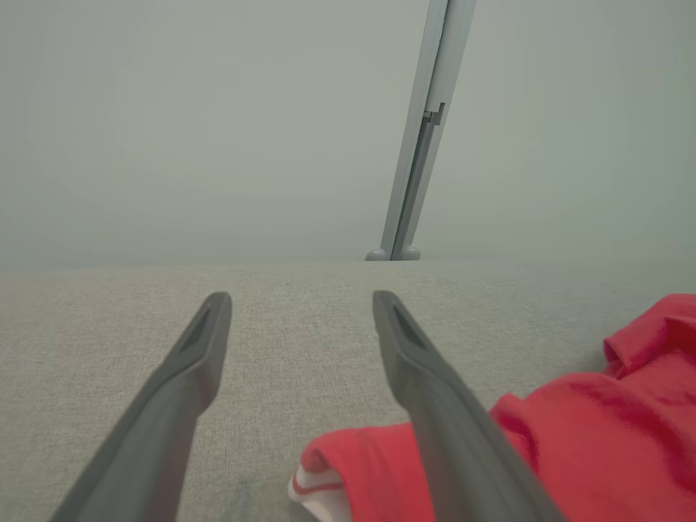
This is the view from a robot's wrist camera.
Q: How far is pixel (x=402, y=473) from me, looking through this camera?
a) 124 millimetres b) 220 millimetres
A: a
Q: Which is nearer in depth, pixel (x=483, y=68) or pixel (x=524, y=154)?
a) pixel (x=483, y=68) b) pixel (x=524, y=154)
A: a
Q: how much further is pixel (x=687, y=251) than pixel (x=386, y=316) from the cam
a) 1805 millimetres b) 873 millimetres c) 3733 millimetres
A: b
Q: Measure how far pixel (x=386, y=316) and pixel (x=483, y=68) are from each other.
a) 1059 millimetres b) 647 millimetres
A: b
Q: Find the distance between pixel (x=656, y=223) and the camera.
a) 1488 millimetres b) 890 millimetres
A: b
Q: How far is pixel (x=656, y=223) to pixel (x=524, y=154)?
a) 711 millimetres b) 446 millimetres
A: b
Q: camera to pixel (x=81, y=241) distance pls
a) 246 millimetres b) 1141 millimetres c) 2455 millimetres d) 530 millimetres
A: d
